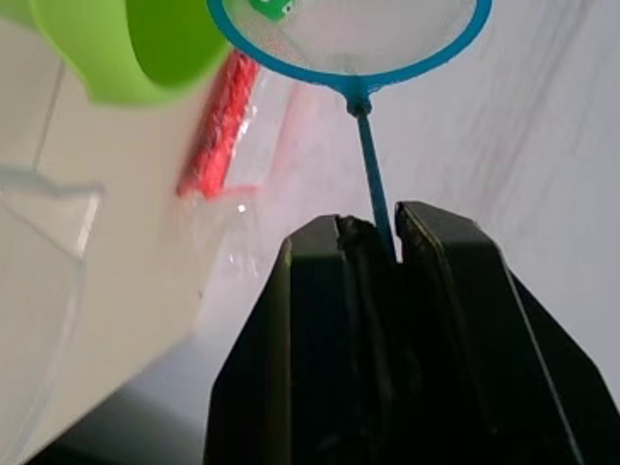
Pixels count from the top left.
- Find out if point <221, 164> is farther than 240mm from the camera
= yep
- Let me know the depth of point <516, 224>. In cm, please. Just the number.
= 71.5
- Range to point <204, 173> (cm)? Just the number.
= 57.6
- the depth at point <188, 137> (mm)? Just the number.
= 526
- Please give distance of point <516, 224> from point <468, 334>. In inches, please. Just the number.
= 26.9
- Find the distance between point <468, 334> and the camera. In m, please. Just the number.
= 0.063
